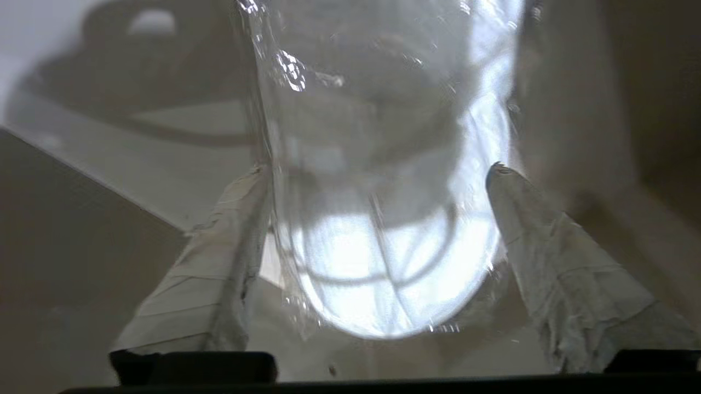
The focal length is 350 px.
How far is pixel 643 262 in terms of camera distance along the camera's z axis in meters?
0.215

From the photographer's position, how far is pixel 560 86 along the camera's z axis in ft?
0.677

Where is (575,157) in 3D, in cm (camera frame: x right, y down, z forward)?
(14.9, -2.8, 23.4)

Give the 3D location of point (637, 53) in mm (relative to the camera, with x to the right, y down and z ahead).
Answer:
(156, -79, 191)

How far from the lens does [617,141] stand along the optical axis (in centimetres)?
22.7

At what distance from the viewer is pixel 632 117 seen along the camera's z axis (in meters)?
0.215

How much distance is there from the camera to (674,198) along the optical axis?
0.217 m

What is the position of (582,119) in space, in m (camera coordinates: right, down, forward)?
(0.145, -0.050, 0.220)

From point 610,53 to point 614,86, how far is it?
0.84 inches

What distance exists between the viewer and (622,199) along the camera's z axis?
241 millimetres

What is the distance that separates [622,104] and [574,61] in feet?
0.147

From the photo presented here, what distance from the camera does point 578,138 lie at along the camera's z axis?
0.746 feet

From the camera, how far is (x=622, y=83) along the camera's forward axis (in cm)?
20.4

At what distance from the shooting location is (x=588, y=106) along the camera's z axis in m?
0.215
